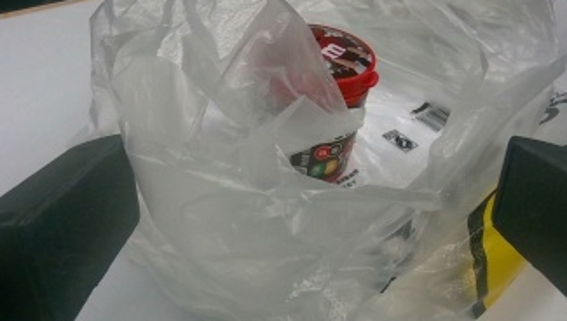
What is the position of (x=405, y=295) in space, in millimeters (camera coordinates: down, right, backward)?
(53, 48, -147)

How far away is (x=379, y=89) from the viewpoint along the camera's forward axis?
1.022 feet

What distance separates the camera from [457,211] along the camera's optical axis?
15.3 cm

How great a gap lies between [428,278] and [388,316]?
2.2 centimetres

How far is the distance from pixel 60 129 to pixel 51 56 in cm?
10.4

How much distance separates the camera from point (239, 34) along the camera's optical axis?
107mm

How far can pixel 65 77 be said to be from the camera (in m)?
0.293

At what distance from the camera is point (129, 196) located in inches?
3.49

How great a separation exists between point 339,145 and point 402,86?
0.133 m

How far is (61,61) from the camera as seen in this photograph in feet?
1.015

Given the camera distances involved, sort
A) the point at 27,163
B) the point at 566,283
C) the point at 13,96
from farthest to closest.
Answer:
the point at 13,96 > the point at 27,163 > the point at 566,283

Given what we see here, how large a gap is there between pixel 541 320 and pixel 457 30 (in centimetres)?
19.9

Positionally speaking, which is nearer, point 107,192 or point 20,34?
point 107,192

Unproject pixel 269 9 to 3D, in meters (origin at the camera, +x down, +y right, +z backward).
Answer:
(-0.045, -0.004, -0.112)

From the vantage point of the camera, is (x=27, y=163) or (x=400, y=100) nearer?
(x=27, y=163)

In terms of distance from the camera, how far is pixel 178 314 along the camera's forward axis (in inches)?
6.49

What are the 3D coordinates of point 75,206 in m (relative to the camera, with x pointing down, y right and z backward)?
(0.009, -0.039, -0.071)

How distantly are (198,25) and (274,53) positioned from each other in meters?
0.024

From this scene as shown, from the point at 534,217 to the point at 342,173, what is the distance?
6.58 inches

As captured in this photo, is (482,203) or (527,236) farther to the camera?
(482,203)

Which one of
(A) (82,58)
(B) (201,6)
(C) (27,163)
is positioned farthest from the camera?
(A) (82,58)

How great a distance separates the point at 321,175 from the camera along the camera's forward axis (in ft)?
0.728

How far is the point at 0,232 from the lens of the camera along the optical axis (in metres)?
0.057
